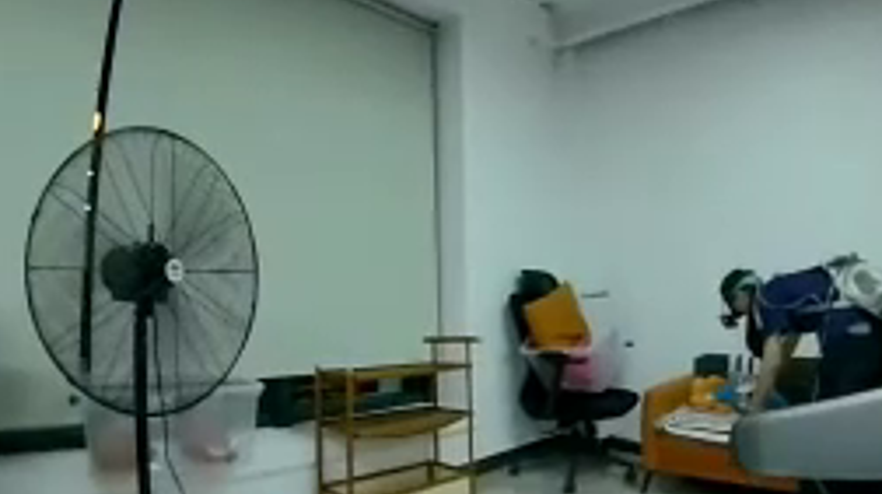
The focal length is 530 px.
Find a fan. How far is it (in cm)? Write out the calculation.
Pixel: (138, 239)
Edge pixels: (60, 370), (256, 268)
Size in the image = √((256 - 60)² + (370 - 268)²) = 221 px
True size ≈ 59.5 cm
Distance = focal length · true size / size in the image = 530 · 59.5 / 221 = 142.7 cm
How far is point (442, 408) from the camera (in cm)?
256.4
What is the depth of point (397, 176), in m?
2.717
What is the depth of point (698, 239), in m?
2.774
